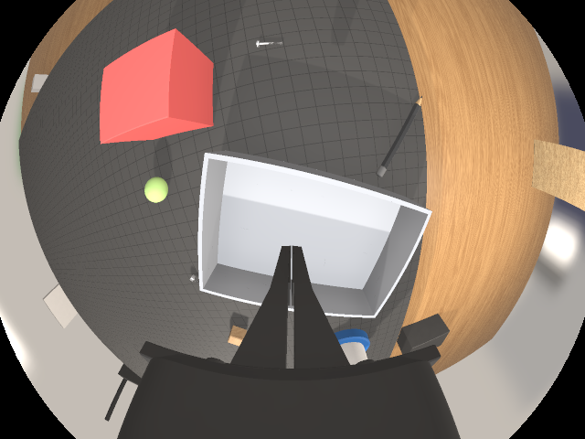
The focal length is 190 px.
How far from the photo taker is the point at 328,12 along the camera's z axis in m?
0.119

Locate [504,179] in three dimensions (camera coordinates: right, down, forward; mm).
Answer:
(1878, -353, 920)

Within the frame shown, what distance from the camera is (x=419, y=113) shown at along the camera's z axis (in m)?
0.161

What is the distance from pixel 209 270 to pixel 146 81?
0.625ft

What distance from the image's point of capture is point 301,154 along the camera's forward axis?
0.182 meters

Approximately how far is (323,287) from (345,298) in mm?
31

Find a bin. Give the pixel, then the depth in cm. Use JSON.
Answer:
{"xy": [310, 216], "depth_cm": 20.2}

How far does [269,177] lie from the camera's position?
0.614ft

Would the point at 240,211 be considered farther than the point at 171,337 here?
No

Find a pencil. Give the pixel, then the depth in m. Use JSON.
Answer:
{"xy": [398, 138], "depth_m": 0.167}

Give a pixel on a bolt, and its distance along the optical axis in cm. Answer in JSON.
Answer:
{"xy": [267, 43], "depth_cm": 13.3}

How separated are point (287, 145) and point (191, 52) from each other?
0.129 m

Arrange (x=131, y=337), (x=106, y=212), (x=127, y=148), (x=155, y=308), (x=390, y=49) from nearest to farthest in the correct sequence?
(x=390, y=49) → (x=127, y=148) → (x=106, y=212) → (x=155, y=308) → (x=131, y=337)

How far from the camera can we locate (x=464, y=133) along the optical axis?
82.9 cm

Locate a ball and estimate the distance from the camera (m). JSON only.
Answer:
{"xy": [156, 189], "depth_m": 0.167}

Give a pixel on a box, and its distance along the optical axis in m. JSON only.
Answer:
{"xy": [156, 91], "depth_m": 0.085}

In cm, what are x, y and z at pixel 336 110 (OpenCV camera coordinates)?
(4.4, -10.8, 16.5)

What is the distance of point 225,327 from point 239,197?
23.2 cm

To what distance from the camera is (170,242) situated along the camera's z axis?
0.715ft

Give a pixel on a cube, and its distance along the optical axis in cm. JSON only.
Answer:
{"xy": [237, 335], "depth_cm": 25.8}

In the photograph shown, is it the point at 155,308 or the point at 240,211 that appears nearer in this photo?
the point at 240,211

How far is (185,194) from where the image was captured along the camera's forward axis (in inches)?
7.68

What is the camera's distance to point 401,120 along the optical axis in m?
0.166
